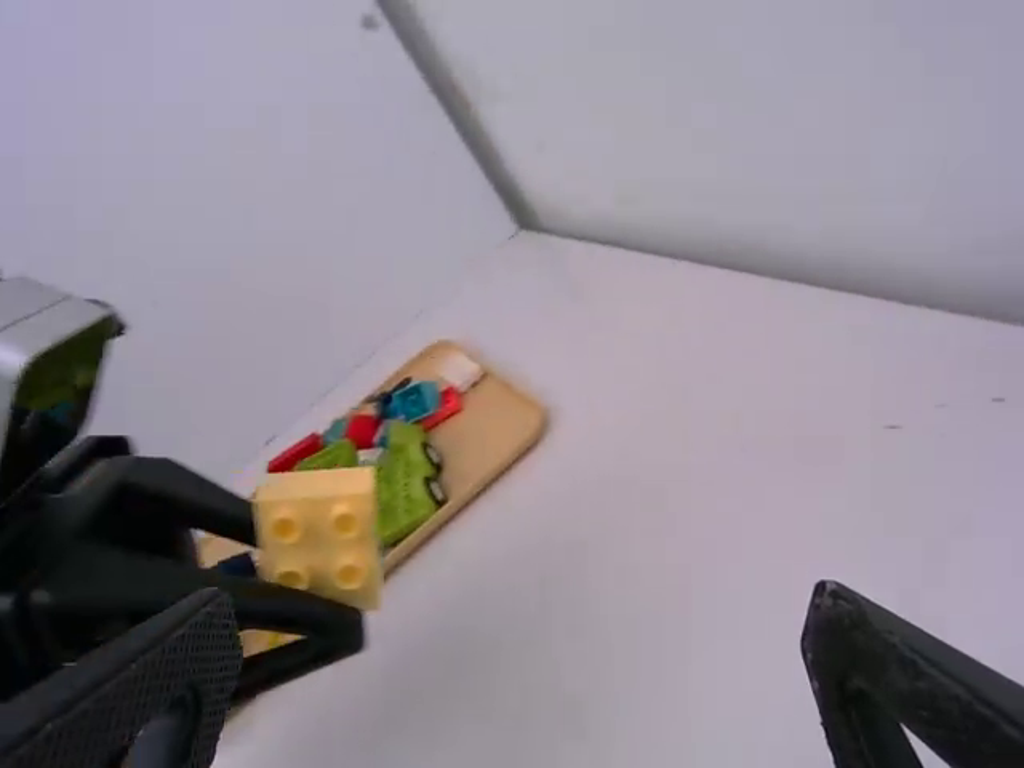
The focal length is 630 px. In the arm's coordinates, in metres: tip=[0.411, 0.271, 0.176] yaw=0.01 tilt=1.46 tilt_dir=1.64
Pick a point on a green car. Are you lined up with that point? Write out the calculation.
Green car: pixel (410, 495)
Going straight down, the gripper lands: below the picture
Gap right in the picture ≈ -0.198 m
Gap up in the picture ≈ 0.301 m
Picture right, in the arm's axes = (cos(yaw), sin(yaw)) = (cos(0.01), sin(0.01)) = (1.000, 0.010)
Picture up, in the arm's axes = (-sin(yaw), cos(yaw)) = (-0.010, 1.000)
Move = gap right * picture right + gap up * picture up = -0.198 * (1.000, 0.010) + 0.301 * (-0.010, 1.000) = (-0.201, 0.299) m
New position = tip + move = (0.411, 0.271) + (-0.201, 0.299) = (0.210, 0.570) m
Length of the move = sqrt((-0.201)^2 + 0.299^2) = 0.360 m
Lined up (within 0.02 m)? 0.360 >= 0.02, so no
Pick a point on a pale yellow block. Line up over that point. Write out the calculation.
Pale yellow block: pixel (314, 516)
Going straight down, the gripper lands: below the picture
Gap right in the picture ≈ -0.071 m
Gap up in the picture ≈ 0.068 m
Picture right, in the arm's axes = (cos(yaw), sin(yaw)) = (cos(0.01), sin(0.01)) = (1.000, 0.010)
Picture up, in the arm's axes = (-sin(yaw), cos(yaw)) = (-0.010, 1.000)
Move = gap right * picture right + gap up * picture up = -0.071 * (1.000, 0.010) + 0.068 * (-0.010, 1.000) = (-0.072, 0.067) m
New position = tip + move = (0.411, 0.271) + (-0.072, 0.067) = (0.339, 0.338) m
Length of the move = sqrt((-0.072)^2 + 0.067^2) = 0.098 m
Lined up before the move (within 0.02 m)? 0.098 >= 0.02, so no
